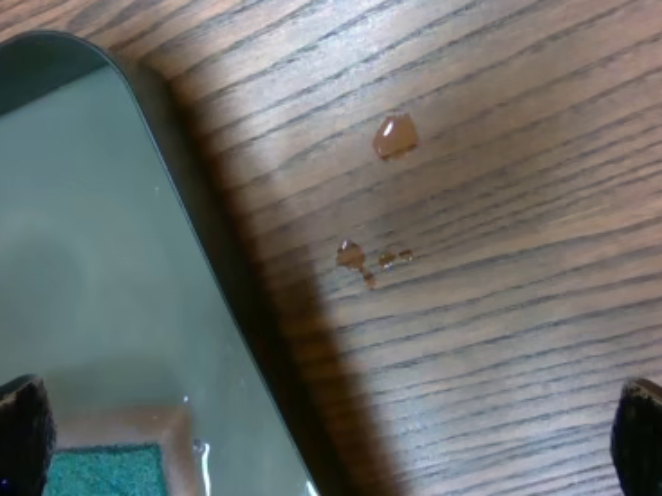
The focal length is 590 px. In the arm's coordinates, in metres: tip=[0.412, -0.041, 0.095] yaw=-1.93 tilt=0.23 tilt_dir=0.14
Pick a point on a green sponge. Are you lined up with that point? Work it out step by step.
Green sponge: pixel (105, 478)
Where the gripper would land: (366, 232)
Error right in the image ~ -0.083 m
Error up in the image ~ -0.080 m
Image right, in the arm's axes = (cos(yaw), sin(yaw)) = (cos(-1.93), sin(-1.93)) = (-0.352, -0.936)
Image up, in the arm's axes = (-sin(yaw), cos(yaw)) = (0.936, -0.352)
Move = error right * image right + error up * image up = -0.083 * (-0.352, -0.936) + (-0.080) * (0.936, -0.352) = (-0.046, 0.106) m
Target = tip + move = (0.412, -0.041) + (-0.046, 0.106) = (0.366, 0.065) m
Length of the move = sqrt((-0.046)**2 + 0.106**2) = 0.116 m
Lined up (within 0.02 m)? 0.116 >= 0.02, so no
